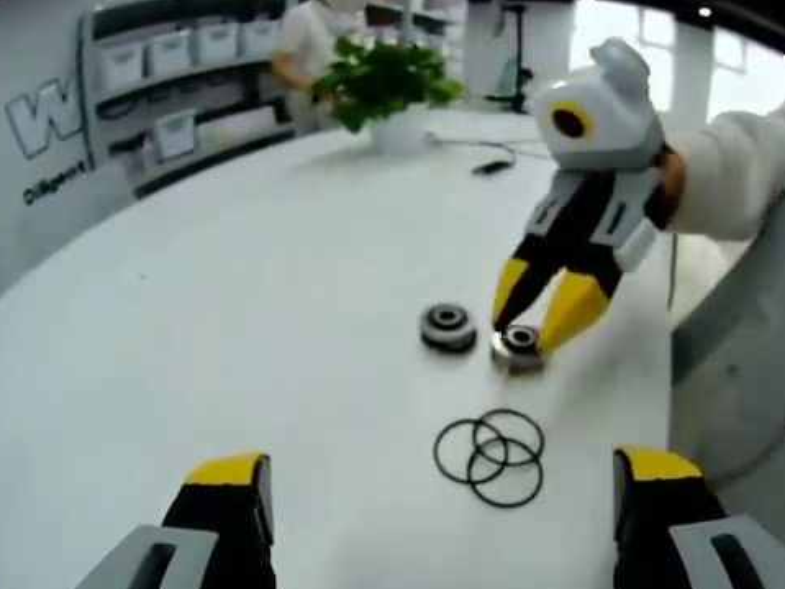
Input: how far is the small metal wheel at (446,327) from the green plant at (372,81) in real life
Output: About 665 millimetres.
Input: How broad is the small metal wheel at (446,327)?
Output: Probably around 39 millimetres.
